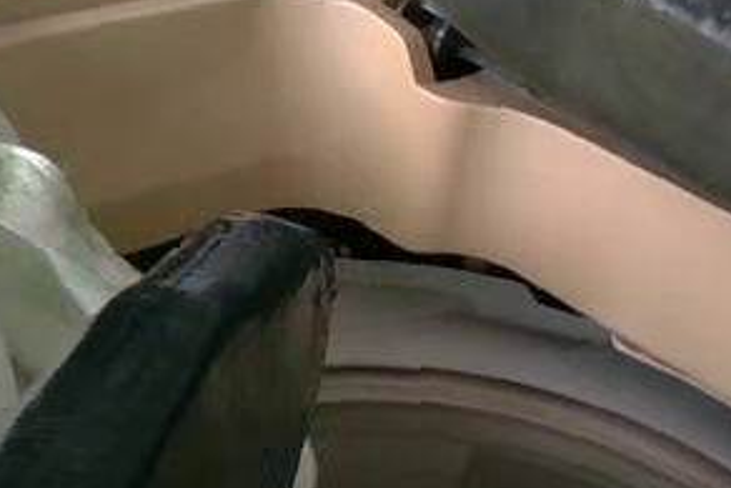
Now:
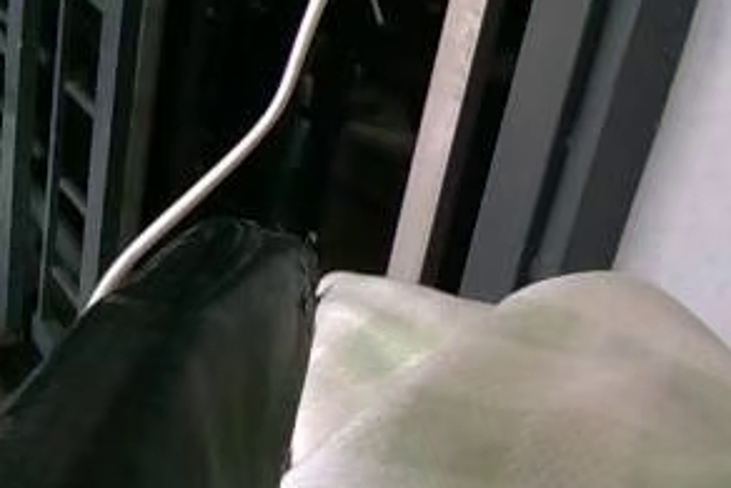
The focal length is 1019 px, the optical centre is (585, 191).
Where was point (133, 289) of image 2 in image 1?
on the gripper
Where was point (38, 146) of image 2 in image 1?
out of view
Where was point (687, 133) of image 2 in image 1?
out of view
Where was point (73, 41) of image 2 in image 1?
out of view
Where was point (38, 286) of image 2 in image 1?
out of view
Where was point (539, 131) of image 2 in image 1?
out of view
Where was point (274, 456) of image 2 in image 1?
on the gripper
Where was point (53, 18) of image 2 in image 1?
out of view
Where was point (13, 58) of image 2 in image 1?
out of view
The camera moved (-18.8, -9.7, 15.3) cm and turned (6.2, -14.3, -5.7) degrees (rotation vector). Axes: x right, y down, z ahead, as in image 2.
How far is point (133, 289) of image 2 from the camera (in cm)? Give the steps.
In image 1: it moves with the camera, so can't triangulate
Estimated depth: about 8.2 cm
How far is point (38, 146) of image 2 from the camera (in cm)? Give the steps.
In image 1: out of view, so can't triangulate
Estimated depth: about 129.0 cm
